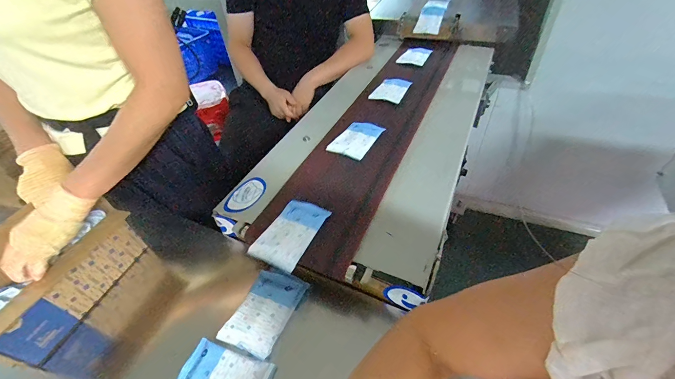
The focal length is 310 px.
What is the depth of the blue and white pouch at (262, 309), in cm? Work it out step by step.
Edge pixels: (285, 273), (240, 349)
Physical size ≈ 14.8 cm
Size in the image = sqrt((285 - 240)^2 + (349 - 273)^2) = 88 px
Depth = focal length * physical size / size in the image = 310 * 14.8 / 88 = 52.1 cm
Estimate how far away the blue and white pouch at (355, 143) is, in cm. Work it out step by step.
Edge pixels: (325, 149), (385, 129)
Physical size ≈ 14.8 cm
Size in the image = sqrt((385 - 325)^2 + (149 - 129)^2) = 63 px
Depth = focal length * physical size / size in the image = 310 * 14.8 / 63 = 72.8 cm
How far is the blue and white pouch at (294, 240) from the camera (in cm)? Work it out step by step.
Edge pixels: (310, 202), (268, 264)
Physical size ≈ 12.9 cm
Size in the image = sqrt((310 - 268)^2 + (264 - 202)^2) = 75 px
Depth = focal length * physical size / size in the image = 310 * 12.9 / 75 = 53.3 cm
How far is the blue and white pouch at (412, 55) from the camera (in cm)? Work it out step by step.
Edge pixels: (395, 62), (433, 51)
Physical size ≈ 12.9 cm
Size in the image = sqrt((433 - 395)^2 + (62 - 51)^2) = 40 px
Depth = focal length * physical size / size in the image = 310 * 12.9 / 40 = 100.0 cm
